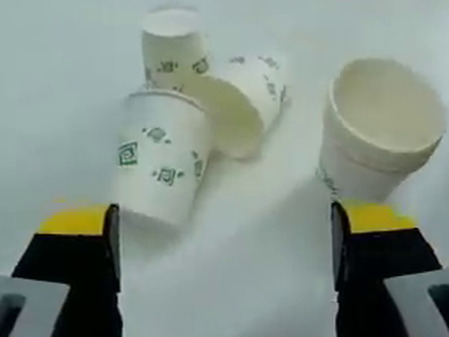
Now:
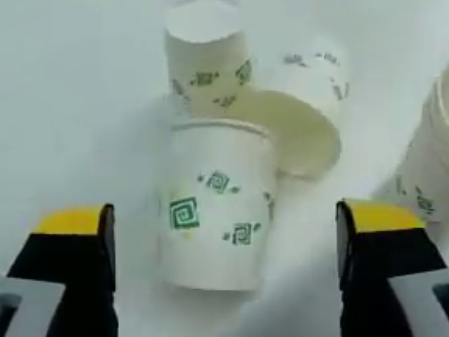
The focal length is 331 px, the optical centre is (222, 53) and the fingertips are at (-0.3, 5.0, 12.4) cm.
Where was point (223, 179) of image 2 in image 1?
[160, 133]
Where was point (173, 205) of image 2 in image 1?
[120, 148]
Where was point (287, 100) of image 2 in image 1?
[224, 87]
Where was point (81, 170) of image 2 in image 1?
[61, 138]
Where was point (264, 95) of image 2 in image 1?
[205, 80]
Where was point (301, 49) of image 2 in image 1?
[248, 53]
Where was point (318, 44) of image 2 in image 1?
[267, 52]
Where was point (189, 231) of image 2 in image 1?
[128, 167]
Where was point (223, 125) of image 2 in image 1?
[168, 95]
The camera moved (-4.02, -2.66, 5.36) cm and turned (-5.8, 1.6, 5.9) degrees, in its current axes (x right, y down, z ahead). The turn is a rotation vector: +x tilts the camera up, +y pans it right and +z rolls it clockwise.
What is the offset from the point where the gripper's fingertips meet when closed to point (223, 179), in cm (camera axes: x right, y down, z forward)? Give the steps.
In image 1: (160, 133)
Lens distortion: small
Without the rotation = (160, 133) rotated by (5.8, -1.6, -5.9) degrees = (158, 105)
Shift in y = 105 - 179 = -74 px
Pixels from centre = 105 - 53 = 52 px
Depth = (focal length * move down - pixels from centre * move ahead) / shift = (331 * (-2.66) - 52 * 5.36) / (-74) = (-880.46 - 278.72) / (-74) = -1159.18 / (-74) = 15.7 cm
Right of the camera: about 0.0 cm
Down from the camera: about 6.3 cm
From the fingertips = (right, down, depth) - fingertips = (0.0, 6.3, 15.7) - (-0.3, 5.0, 12.4) = (0.3, 1.3, 3.3) cm
Would closing now pinch that exact spot? no
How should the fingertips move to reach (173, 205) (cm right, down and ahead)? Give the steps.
In image 1: (120, 148)
Lens distortion: large, but it has little effect on this depth
Without the rotation = (120, 148) rotated by (5.8, -1.6, -5.9) degrees = (121, 124)
Shift in y = 124 - 205 = -81 px
Pixels from centre = 124 - 53 = 71 px
Depth = (focal length * move down - pixels from centre * move ahead) / shift = (331 * (-2.66) - 71 * 5.36) / (-81) = (-880.46 - 380.56) / (-81) = -1261.02 / (-81) = 15.6 cm
Right of the camera: about -2.5 cm
Down from the camera: about 7.8 cm
From the fingertips = (right, down, depth) - fingertips = (-2.5, 7.8, 15.6) - (-0.3, 5.0, 12.4) = (-2.2, 2.8, 3.2) cm
Would closing now pinch that exact spot? no
